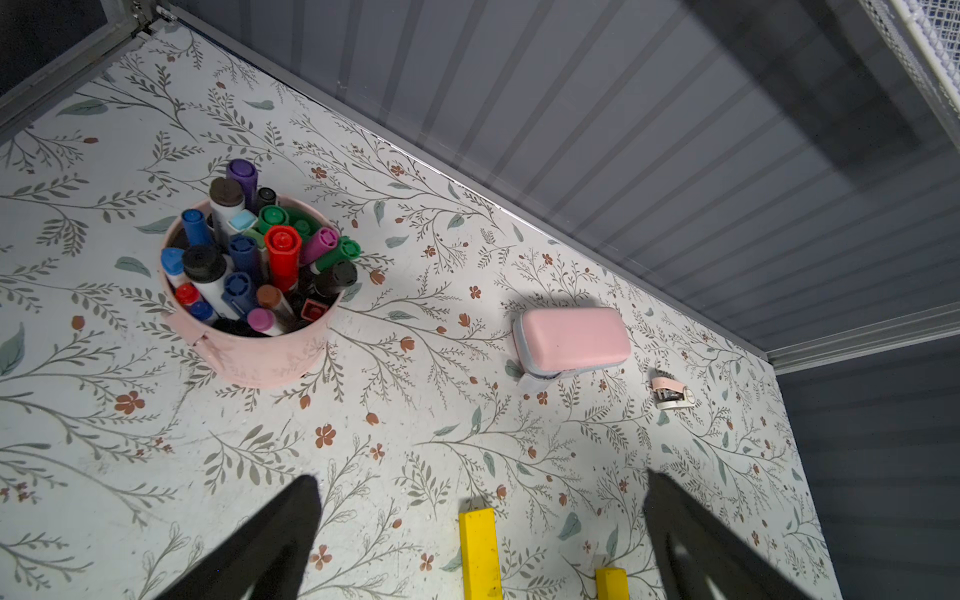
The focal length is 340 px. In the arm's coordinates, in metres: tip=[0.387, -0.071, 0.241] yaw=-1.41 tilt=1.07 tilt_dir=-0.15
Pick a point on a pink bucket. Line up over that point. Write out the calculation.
Pink bucket: at (251, 361)
Where the gripper would land: (342, 498)
Error right in the picture ≈ -0.078 m
Error up in the picture ≈ 0.066 m
Picture right, in the arm's axes = (cos(yaw), sin(yaw)) = (cos(-1.41), sin(-1.41)) = (0.160, -0.987)
Picture up, in the arm's axes = (-sin(yaw), cos(yaw)) = (0.987, 0.160)
Move = error right × picture right + error up × picture up = -0.078 × (0.160, -0.987) + 0.066 × (0.987, 0.160) = (0.053, 0.088) m
New position = tip + move = (0.387, -0.071) + (0.053, 0.088) = (0.440, 0.017) m
Length of the move = √(0.053² + 0.088²) = 0.103 m
Lined up to begin with (within 0.02 m)? 0.103 ≥ 0.02, so no
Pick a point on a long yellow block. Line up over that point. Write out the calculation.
Long yellow block: at (478, 532)
Where the gripper would land: (342, 498)
Error right in the picture ≈ 0.114 m
Error up in the picture ≈ -0.024 m
Picture right, in the arm's axes = (cos(yaw), sin(yaw)) = (cos(-1.41), sin(-1.41)) = (0.160, -0.987)
Picture up, in the arm's axes = (-sin(yaw), cos(yaw)) = (0.987, 0.160)
Move = error right × picture right + error up × picture up = 0.114 × (0.160, -0.987) + (-0.024) × (0.987, 0.160) = (-0.005, -0.116) m
New position = tip + move = (0.387, -0.071) + (-0.005, -0.116) = (0.382, -0.187) m
Length of the move = √((-0.005)² + (-0.116)²) = 0.116 m
Lined up to begin with (within 0.02 m)? 0.116 ≥ 0.02, so no
